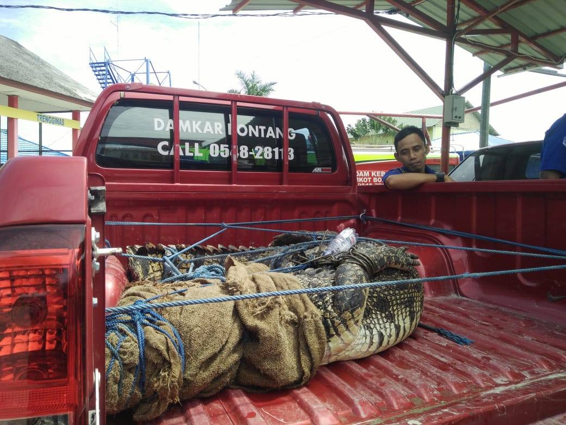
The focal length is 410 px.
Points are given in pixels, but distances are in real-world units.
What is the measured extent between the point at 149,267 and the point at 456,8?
19.1 ft

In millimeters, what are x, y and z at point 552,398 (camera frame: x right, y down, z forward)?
(849, 586, 1307)

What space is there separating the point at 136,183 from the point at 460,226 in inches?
86.1

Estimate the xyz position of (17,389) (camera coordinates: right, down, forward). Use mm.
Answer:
(-465, 309, 725)

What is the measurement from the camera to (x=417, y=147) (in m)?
3.36

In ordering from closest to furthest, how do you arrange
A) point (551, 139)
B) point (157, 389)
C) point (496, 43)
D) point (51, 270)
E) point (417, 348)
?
point (51, 270) < point (157, 389) < point (417, 348) < point (551, 139) < point (496, 43)

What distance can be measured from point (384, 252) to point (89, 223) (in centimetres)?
136

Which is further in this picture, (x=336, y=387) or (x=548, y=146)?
(x=548, y=146)

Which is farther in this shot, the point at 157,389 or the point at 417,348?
the point at 417,348

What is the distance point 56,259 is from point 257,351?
0.78 meters

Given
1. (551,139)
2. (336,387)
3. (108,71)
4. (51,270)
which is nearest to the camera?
(51,270)

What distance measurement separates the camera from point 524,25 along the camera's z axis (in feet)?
20.7

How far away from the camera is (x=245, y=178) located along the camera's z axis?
10.7 feet

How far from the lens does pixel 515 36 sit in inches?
254

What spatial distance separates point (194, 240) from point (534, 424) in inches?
91.3

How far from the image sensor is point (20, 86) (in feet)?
39.1

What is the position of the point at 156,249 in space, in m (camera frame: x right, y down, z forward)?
(-0.83, 0.25, 2.72)

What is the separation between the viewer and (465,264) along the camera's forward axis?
2604 millimetres

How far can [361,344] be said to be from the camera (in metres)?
1.60

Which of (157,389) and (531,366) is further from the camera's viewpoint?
(531,366)

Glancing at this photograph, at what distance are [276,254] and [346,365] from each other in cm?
97

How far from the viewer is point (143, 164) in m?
3.00

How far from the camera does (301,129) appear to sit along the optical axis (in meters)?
3.49
